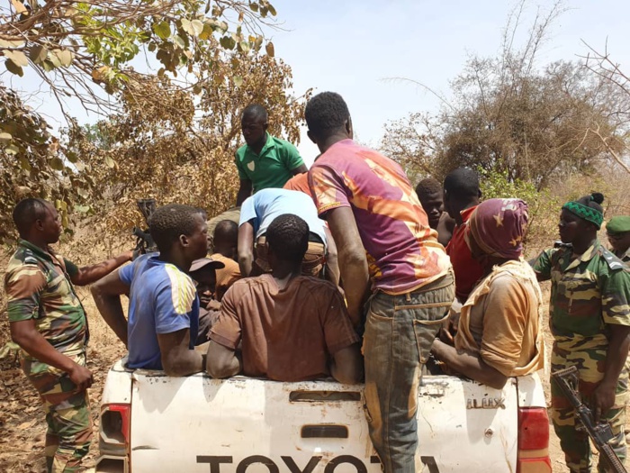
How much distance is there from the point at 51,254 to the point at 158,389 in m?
1.75

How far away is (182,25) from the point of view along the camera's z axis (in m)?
3.35

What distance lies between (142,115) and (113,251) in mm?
3626

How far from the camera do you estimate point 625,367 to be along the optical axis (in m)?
3.49

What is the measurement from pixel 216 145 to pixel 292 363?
650 cm

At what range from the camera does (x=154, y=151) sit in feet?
27.4

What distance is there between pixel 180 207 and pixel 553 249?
2.66 meters

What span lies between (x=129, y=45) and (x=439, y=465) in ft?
11.6

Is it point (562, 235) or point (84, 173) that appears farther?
point (84, 173)

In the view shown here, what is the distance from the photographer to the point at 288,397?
212 centimetres

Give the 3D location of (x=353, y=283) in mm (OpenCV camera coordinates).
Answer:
(160, 196, 2125)

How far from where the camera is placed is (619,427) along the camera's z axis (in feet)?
10.4

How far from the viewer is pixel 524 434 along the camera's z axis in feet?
6.77

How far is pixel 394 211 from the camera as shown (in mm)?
2154

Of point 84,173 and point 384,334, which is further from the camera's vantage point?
point 84,173

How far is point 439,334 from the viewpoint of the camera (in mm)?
2668

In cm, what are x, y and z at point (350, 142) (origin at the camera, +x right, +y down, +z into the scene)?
(16, -43, 232)

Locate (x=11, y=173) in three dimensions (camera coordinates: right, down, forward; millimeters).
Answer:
(-2843, -590, 4746)

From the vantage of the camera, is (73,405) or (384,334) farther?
(73,405)

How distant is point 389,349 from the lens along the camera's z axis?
2078 millimetres

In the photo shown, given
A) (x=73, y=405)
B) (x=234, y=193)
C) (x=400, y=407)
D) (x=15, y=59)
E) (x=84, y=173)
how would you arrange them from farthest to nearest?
(x=234, y=193) > (x=84, y=173) > (x=73, y=405) > (x=15, y=59) > (x=400, y=407)

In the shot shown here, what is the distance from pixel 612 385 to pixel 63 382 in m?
3.35

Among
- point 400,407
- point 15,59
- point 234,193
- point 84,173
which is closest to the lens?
point 400,407
